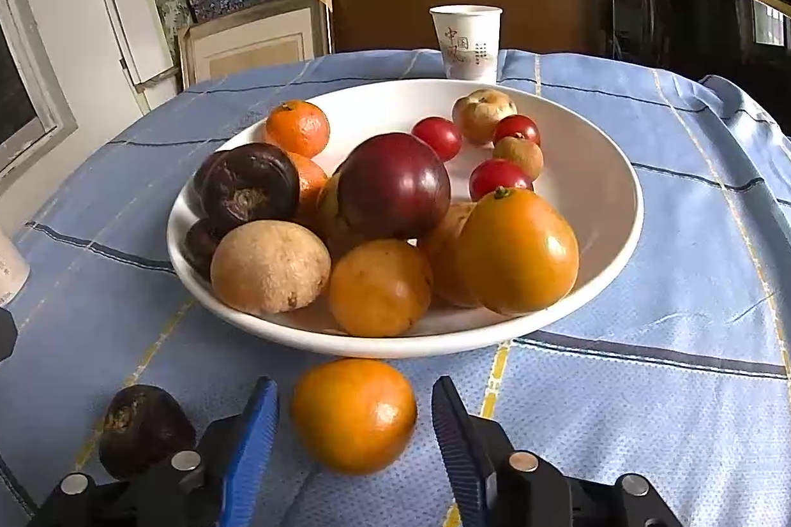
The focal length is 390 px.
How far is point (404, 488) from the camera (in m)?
0.118
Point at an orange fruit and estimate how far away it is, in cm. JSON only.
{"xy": [352, 409], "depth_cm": 10.6}
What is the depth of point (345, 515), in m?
0.114
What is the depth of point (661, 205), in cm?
18.7
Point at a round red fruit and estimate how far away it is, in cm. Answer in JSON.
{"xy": [515, 124], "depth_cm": 21.0}
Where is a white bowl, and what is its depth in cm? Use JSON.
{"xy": [590, 181], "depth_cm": 18.5}
